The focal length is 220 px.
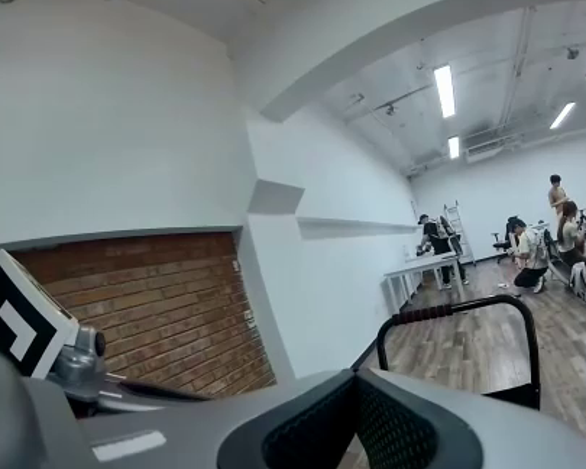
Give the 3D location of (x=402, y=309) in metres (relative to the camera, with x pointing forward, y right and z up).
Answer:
(2.946, 1.685, -1.163)

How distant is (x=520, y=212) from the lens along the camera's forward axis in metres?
3.228

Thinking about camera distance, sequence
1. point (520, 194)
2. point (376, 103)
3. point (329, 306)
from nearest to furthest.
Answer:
point (329, 306)
point (376, 103)
point (520, 194)

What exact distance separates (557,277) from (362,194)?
119.80 inches

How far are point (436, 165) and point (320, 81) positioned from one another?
16.473 feet

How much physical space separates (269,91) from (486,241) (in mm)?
5356

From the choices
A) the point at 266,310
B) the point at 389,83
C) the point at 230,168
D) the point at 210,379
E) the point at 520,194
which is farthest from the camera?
the point at 520,194

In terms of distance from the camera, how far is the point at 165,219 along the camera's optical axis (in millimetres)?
1004

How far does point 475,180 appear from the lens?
13.162 ft

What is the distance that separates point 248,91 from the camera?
1.444 meters

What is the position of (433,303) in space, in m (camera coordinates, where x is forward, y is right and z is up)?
(2.739, 2.121, -1.042)

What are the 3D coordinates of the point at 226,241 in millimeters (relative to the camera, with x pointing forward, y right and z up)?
(1347, -402, -35)

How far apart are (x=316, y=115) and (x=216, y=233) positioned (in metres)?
2.029

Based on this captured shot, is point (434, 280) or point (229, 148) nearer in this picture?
point (229, 148)

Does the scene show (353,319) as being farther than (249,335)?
Yes

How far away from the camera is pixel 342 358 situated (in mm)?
1672

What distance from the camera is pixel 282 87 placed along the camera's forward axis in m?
1.227

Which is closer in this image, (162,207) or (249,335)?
(162,207)

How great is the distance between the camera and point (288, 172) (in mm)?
1415

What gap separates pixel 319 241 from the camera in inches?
79.02

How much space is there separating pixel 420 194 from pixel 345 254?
404.3cm

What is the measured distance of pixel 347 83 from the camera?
98.21 inches

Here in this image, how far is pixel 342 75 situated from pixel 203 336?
1614mm
